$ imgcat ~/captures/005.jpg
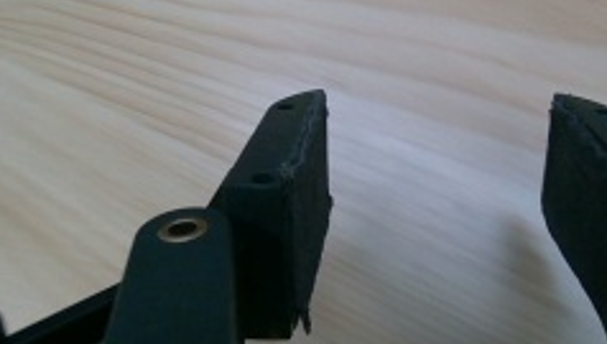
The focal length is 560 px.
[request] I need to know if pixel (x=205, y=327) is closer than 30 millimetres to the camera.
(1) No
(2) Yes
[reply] 1
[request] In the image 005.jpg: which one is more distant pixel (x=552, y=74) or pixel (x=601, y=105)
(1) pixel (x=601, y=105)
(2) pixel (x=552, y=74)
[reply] 2
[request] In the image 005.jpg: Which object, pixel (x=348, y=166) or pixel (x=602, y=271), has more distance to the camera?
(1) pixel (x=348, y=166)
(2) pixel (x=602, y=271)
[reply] 1
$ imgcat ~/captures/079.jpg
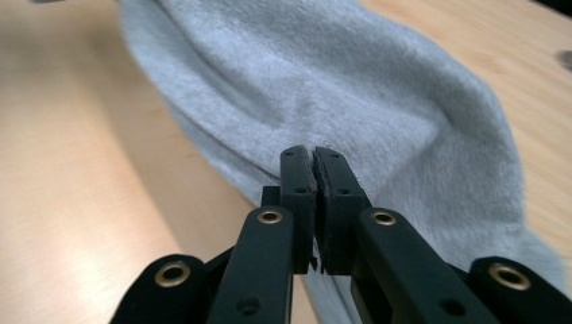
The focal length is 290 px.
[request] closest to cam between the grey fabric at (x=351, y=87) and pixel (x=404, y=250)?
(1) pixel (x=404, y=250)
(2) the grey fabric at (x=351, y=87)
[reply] 1
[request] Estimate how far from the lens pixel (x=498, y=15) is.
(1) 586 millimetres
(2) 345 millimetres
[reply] 2
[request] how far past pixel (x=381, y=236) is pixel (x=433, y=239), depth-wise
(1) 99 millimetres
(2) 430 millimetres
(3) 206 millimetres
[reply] 1
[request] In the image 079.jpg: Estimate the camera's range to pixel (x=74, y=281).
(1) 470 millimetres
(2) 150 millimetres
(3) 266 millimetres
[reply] 2
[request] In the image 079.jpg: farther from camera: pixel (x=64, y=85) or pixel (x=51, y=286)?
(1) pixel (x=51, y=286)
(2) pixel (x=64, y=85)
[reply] 2
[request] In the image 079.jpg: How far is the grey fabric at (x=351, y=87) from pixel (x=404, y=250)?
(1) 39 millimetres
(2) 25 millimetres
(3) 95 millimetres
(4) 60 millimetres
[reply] 3
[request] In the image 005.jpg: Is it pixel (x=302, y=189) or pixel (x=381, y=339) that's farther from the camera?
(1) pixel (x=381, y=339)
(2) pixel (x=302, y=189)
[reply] 1
